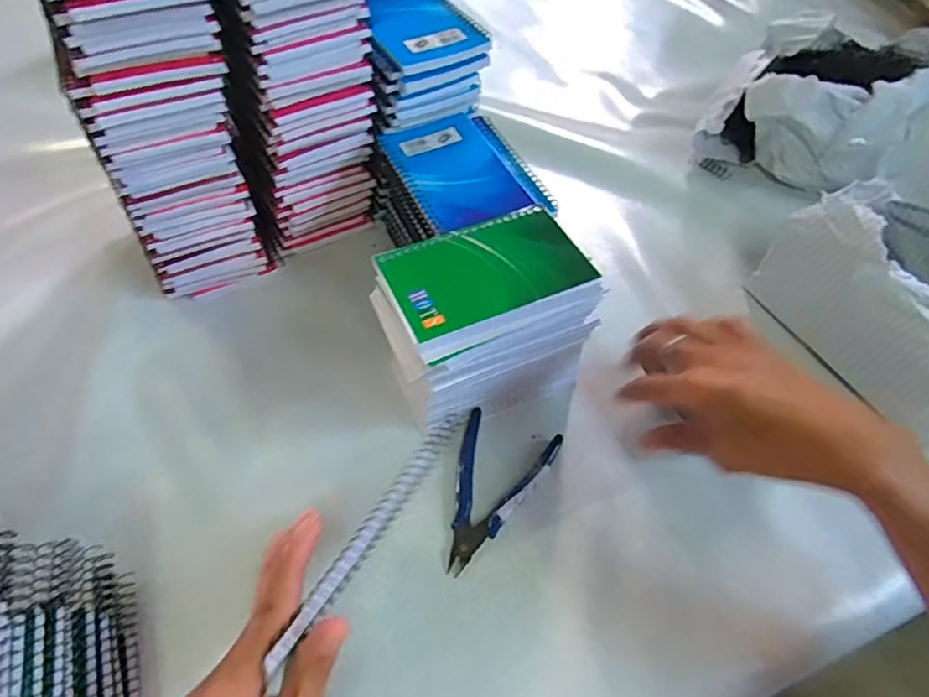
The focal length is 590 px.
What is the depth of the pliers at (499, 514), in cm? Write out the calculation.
Opposite edges: (559, 434), (447, 572)
Physical size across the view ≈ 12.6 cm
Size in pixels = √((559 - 447)² + (572 - 434)²) = 178 px
Distance = focal length × physical size / size in pixels = 590 × 12.6 / 178 = 41.8 cm
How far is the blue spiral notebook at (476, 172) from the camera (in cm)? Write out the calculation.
Opposite edges: (386, 228), (551, 195)
Physical size across the view ≈ 13.3 cm
Size in pixels = √((551 - 386)² + (228 - 195)²) = 168 px
Distance = focal length × physical size / size in pixels = 590 × 13.3 / 168 = 46.7 cm
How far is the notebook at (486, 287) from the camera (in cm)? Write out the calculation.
Opposite edges: (399, 317), (575, 244)
Physical size across the view ≈ 12.6 cm
Size in pixels = √((575 - 399)² + (317 - 244)²) = 191 px
Distance = focal length × physical size / size in pixels = 590 × 12.6 / 191 = 38.9 cm
